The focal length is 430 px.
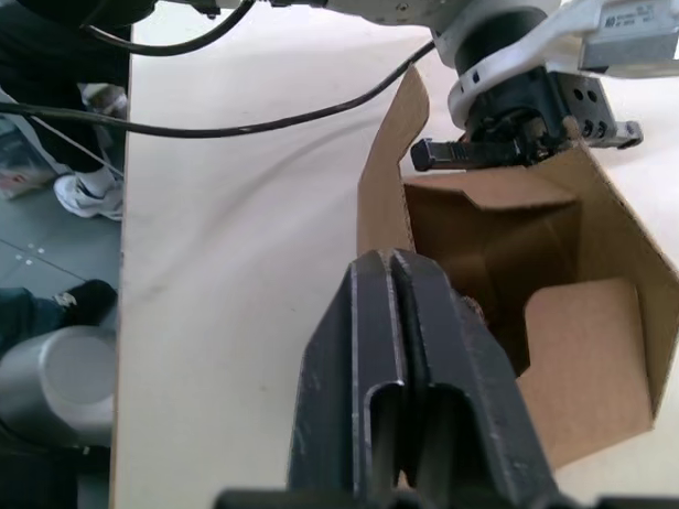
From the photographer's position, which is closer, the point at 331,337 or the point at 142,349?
the point at 331,337

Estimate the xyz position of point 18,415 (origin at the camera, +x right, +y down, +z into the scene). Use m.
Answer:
(-0.228, 0.115, 0.302)

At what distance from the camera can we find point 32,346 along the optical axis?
1.045 feet

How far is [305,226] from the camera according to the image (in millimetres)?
250

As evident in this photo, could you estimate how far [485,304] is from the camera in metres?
0.189

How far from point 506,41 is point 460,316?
0.175 m

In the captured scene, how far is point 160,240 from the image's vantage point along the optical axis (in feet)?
0.818

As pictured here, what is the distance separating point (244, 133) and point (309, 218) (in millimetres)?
84

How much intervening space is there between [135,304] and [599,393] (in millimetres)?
211

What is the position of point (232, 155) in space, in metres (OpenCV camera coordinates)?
(-0.072, -0.065, 0.282)

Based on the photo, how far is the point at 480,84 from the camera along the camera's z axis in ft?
0.629

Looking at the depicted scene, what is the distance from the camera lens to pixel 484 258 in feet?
0.620

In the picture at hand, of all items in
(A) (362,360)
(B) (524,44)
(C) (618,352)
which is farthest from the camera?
(B) (524,44)

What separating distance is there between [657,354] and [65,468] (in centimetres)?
36.6

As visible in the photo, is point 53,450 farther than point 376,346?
Yes

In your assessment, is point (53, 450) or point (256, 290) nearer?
point (256, 290)

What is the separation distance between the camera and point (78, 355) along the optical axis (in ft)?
1.069

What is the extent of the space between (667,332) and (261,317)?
16.6 centimetres

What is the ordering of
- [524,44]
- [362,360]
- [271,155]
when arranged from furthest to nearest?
[271,155] > [524,44] > [362,360]

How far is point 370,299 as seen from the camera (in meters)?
0.070

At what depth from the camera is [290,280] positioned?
230 millimetres

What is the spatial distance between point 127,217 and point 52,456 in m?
0.193

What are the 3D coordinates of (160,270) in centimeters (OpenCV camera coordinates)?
(-10.0, 0.9, 23.8)
